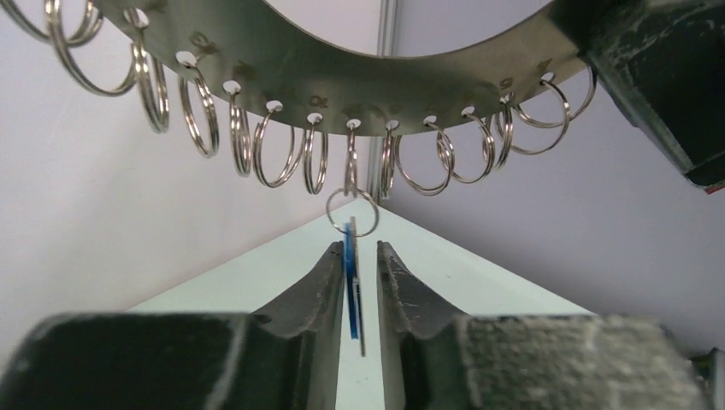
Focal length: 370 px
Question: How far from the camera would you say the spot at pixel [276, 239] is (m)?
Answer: About 0.768 m from the camera.

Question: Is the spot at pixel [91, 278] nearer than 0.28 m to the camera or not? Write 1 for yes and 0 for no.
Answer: 0

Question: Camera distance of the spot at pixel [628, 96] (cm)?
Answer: It's roughly 10.9 cm from the lens.

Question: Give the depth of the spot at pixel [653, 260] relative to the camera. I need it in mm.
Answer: The depth is 613 mm.

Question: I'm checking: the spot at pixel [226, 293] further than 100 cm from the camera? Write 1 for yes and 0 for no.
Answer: 0

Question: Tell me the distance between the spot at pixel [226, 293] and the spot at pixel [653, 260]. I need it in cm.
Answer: ~72.4 cm

